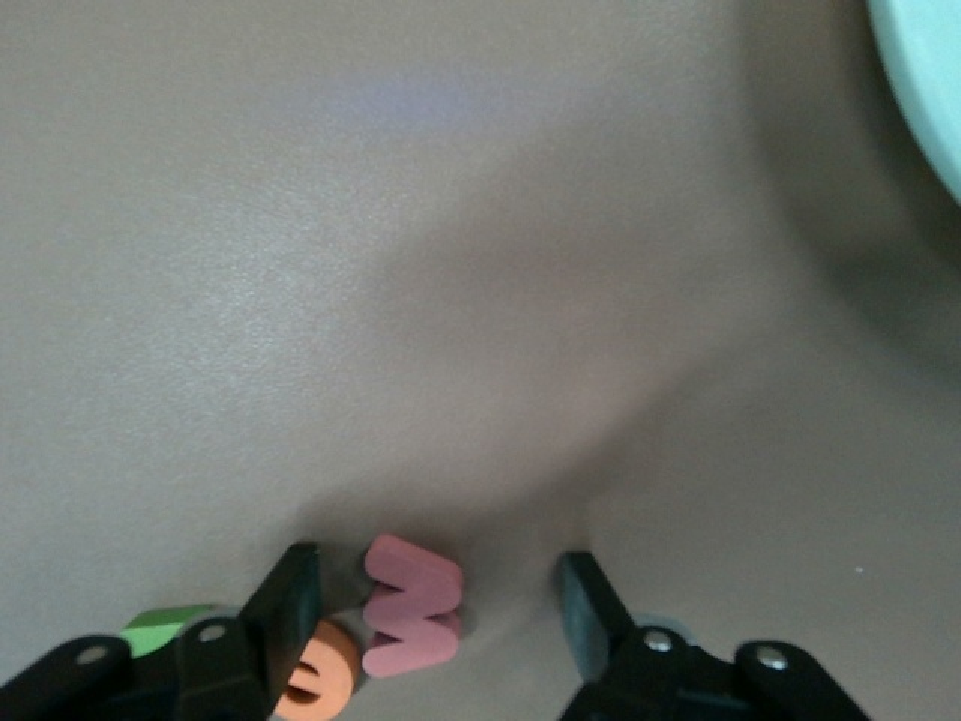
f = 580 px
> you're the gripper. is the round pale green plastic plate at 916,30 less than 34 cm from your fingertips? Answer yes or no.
Yes.
